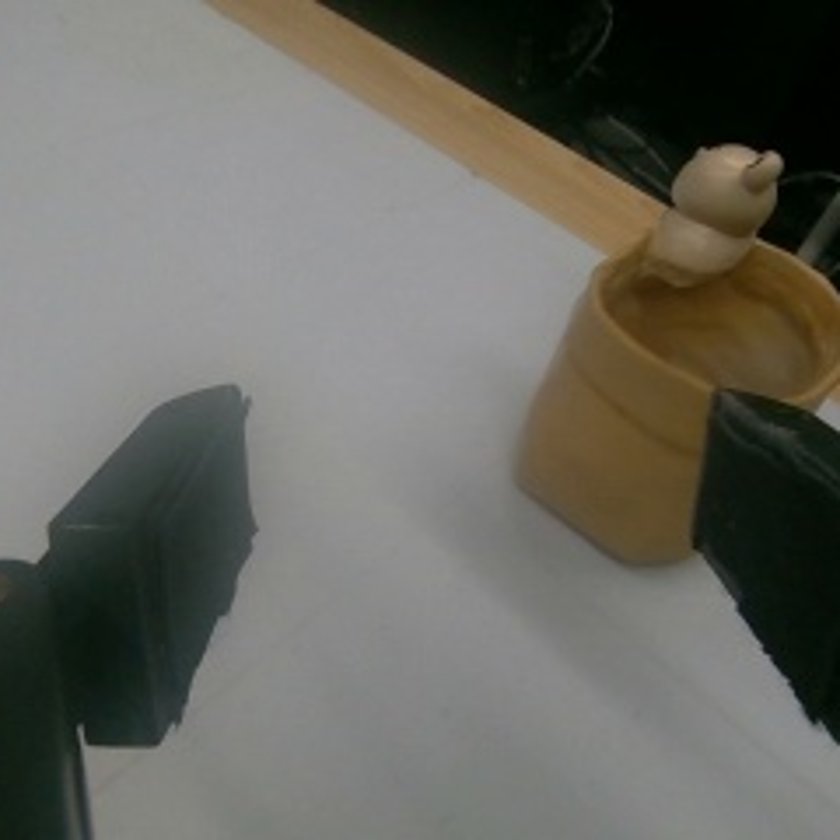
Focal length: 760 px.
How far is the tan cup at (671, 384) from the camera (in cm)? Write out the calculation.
Physical size ≈ 9.7 cm
Opposite edges: (568, 519), (775, 250)
Size in the image = √((775 - 568)² + (519 - 250)²) = 339 px
Depth = focal length · physical size / size in the image = 760 · 9.7 / 339 = 21.7 cm
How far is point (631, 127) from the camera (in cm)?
169.1
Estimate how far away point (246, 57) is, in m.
0.409
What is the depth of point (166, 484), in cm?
7.6
